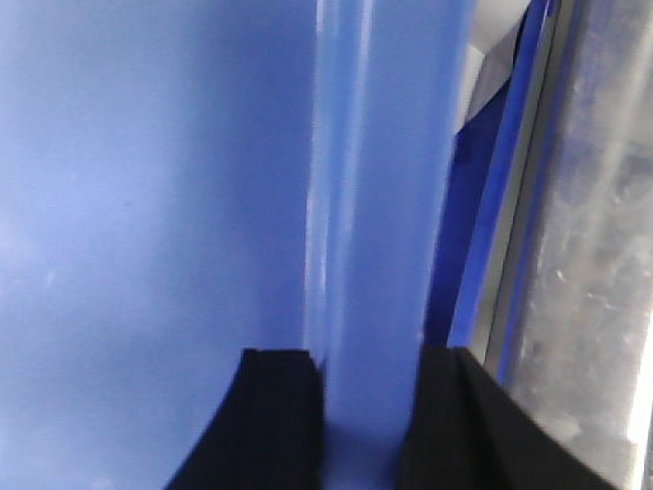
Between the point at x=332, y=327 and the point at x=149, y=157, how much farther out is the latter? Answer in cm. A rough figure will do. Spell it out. Seven centimetres
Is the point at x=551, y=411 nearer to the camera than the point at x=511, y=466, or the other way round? The point at x=511, y=466
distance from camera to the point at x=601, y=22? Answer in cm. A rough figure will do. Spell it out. Twenty centimetres
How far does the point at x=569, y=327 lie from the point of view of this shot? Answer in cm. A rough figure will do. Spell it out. Eighteen centimetres
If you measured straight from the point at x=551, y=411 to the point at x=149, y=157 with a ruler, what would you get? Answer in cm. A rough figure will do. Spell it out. Thirteen centimetres
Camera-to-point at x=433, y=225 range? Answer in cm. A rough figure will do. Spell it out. Nine centimetres
